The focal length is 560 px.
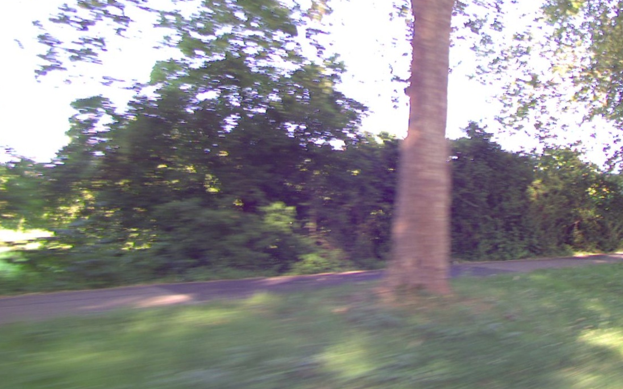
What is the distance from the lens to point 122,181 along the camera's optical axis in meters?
16.0

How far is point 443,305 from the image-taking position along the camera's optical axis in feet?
24.5

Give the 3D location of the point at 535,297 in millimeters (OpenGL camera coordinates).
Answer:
(3546, -1567, -8637)

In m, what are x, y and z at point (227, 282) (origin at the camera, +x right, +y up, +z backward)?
(-1.52, -1.55, -10.39)

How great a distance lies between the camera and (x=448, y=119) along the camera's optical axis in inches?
328

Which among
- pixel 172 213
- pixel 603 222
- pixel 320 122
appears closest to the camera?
pixel 172 213

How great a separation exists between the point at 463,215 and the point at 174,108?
9530 millimetres

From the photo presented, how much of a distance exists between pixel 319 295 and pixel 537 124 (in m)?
14.3

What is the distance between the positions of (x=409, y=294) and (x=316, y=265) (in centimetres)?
567

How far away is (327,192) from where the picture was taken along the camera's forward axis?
1458 cm

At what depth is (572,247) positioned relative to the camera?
20.0 m

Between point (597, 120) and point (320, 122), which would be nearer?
point (320, 122)

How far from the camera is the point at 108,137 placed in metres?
14.2

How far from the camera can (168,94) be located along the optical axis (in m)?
14.3

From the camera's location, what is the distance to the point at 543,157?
20.7 meters

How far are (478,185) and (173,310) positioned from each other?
13253 mm

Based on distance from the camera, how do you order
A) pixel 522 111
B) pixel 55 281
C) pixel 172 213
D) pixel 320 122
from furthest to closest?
pixel 522 111
pixel 320 122
pixel 172 213
pixel 55 281

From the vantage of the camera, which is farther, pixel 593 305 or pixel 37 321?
pixel 593 305

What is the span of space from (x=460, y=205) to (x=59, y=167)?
1162 cm

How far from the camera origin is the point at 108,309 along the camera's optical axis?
7135mm

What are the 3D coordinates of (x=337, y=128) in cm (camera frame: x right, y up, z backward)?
(70, 164, -1480)

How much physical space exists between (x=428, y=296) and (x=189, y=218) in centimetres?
816

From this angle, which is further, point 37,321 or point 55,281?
point 55,281
